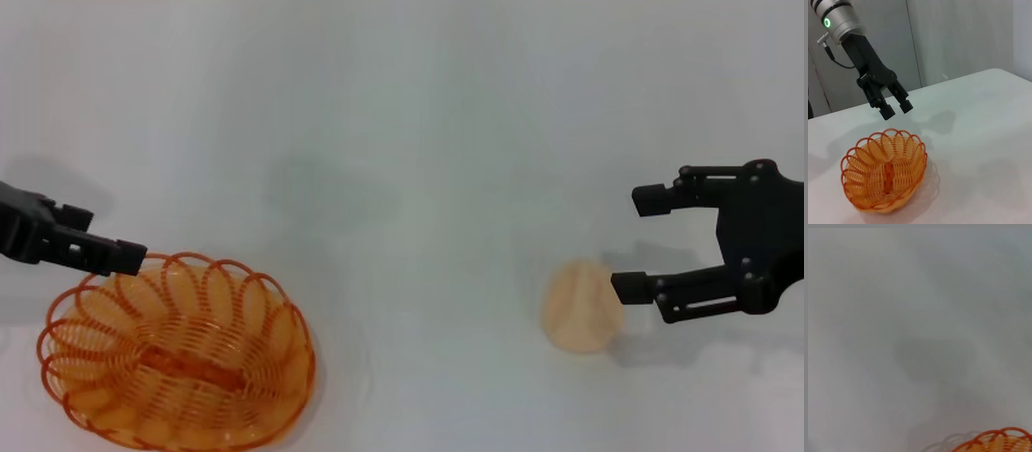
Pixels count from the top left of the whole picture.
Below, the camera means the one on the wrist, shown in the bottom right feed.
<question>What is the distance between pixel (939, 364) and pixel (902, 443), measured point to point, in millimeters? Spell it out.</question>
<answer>One hundred eight millimetres.</answer>
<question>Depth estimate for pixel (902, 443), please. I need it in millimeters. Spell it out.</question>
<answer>Two hundred eighty-two millimetres.</answer>
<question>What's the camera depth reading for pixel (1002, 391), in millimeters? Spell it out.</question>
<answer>Three hundred sixty-one millimetres.</answer>
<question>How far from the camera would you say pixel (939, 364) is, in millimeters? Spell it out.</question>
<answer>Three hundred fifty-one millimetres.</answer>
